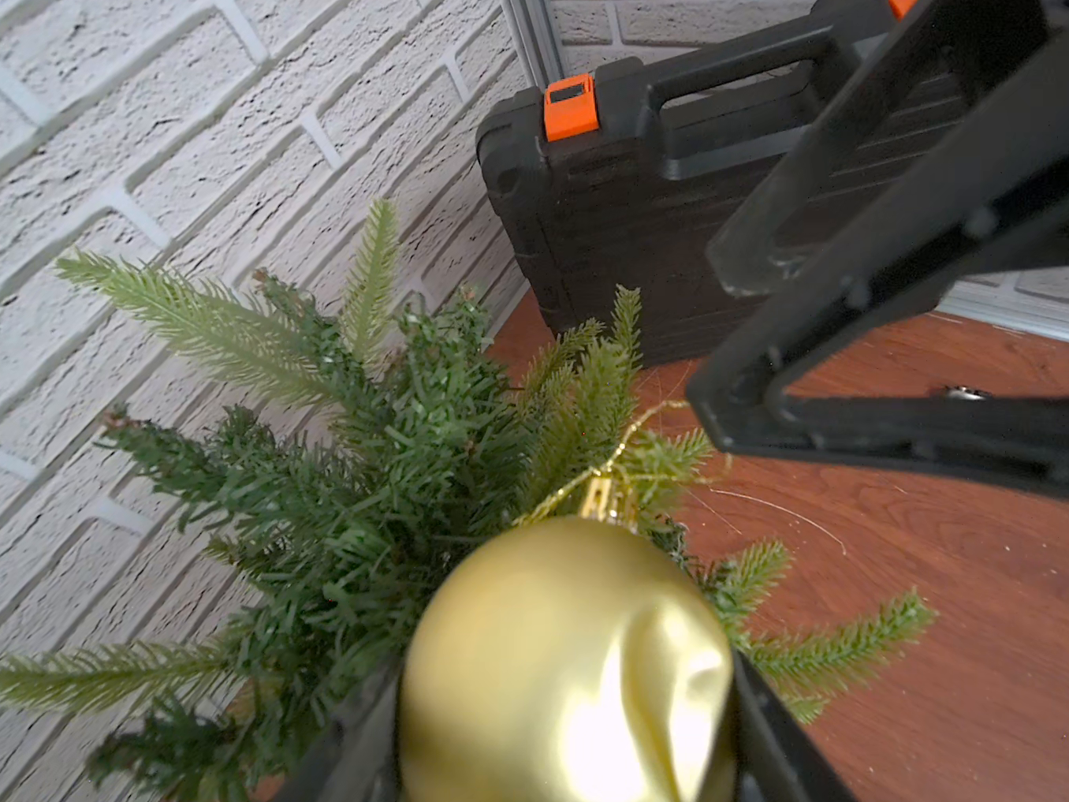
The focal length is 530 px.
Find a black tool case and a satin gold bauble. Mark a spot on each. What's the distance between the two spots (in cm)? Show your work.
Black tool case: pixel (615, 199), depth ≈ 42.5 cm
Satin gold bauble: pixel (568, 673), depth ≈ 7.1 cm
Offset in the image plane ≈ 16.8 cm
Depth offset = 42.5 − 7.1 = 35.4 cm
Total distance = √(offset in the image plane² + depth offset²) = √(16.8² + 35.4²) = 39.2 cm
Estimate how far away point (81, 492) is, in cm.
38.5
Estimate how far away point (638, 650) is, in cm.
7.4
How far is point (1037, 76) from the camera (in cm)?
6.2
